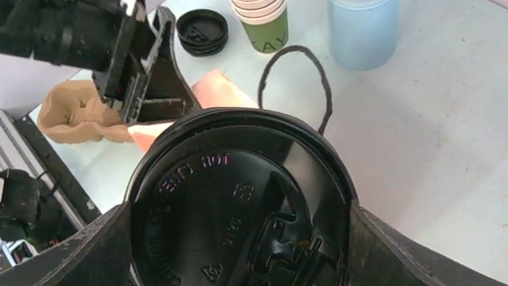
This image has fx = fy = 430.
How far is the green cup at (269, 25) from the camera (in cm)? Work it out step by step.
Actual size: about 7.1 cm
Edge pixels: (245, 31), (287, 21)
Size in the image = sqrt((287 - 245)^2 + (31 - 21)^2) = 43 px
Distance from the camera = focal length * actual size / size in the image = 430 * 7.1 / 43 = 71.0 cm
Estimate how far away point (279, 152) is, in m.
0.144
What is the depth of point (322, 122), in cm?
67.6
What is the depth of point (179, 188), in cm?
14.4
